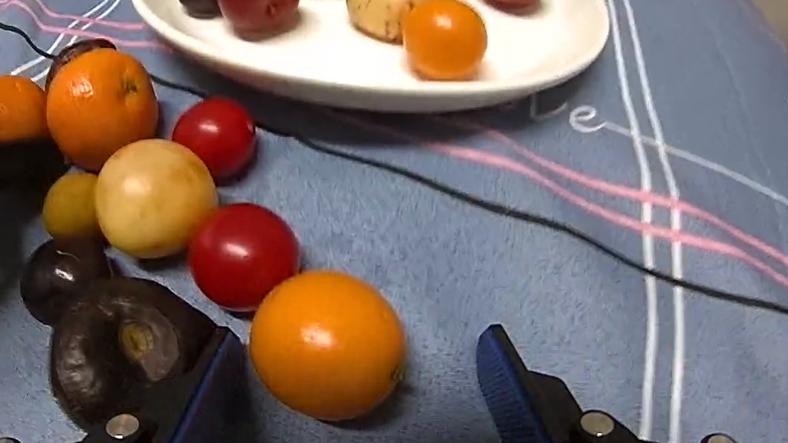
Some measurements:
- Which image half, left or right, should the arm drop a lid in so it shares a side with the large orange fruit at column 101, row 103?
= left
- Measuring horizontal pixel position from the image's left edge, is the large orange fruit at column 101, row 103 nearer to that edge than the red tomato at column 242, row 251?
= yes
